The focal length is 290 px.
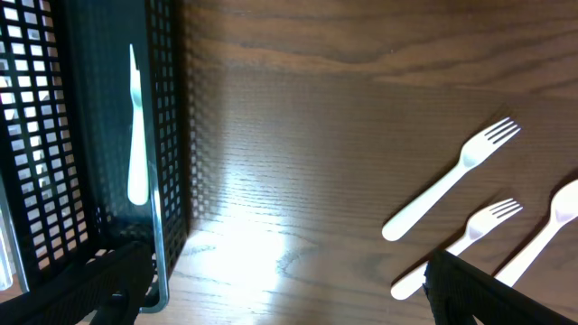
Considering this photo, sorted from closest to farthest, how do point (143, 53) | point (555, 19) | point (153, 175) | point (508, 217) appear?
point (143, 53)
point (153, 175)
point (555, 19)
point (508, 217)

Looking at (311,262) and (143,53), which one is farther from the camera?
(311,262)

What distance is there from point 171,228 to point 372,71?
235 mm

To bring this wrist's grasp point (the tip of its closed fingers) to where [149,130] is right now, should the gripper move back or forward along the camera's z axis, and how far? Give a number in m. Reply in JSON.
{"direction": "forward", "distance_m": 0.118}

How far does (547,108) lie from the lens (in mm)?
269

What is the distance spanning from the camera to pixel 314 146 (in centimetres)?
29.2

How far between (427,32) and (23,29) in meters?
0.33

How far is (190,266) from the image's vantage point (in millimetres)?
339

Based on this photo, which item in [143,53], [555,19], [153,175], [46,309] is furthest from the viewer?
[555,19]

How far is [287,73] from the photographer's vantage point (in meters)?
0.27

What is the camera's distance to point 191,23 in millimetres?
266

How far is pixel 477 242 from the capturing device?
12.23 inches

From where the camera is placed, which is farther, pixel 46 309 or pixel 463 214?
pixel 463 214

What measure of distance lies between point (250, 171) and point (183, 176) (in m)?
0.07

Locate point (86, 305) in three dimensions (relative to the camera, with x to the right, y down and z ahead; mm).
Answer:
(-46, 33, 67)

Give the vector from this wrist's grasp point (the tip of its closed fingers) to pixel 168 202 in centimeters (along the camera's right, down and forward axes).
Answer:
(-10.5, 0.2, 16.6)

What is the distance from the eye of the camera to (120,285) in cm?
8.0

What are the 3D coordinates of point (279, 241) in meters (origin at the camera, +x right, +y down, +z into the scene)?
(-0.007, 0.089, 0.324)

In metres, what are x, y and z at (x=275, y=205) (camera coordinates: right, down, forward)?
(-0.011, 0.047, 0.312)

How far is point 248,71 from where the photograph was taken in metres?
0.28

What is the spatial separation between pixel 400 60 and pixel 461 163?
0.12 meters

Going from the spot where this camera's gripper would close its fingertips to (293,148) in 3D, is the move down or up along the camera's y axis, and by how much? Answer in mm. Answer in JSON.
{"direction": "up", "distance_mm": 47}

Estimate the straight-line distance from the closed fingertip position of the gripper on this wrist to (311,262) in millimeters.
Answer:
248

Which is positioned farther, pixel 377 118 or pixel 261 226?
pixel 261 226

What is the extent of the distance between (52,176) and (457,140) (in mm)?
380

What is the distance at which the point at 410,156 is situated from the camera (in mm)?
289

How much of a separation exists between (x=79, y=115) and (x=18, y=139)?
6.3cm
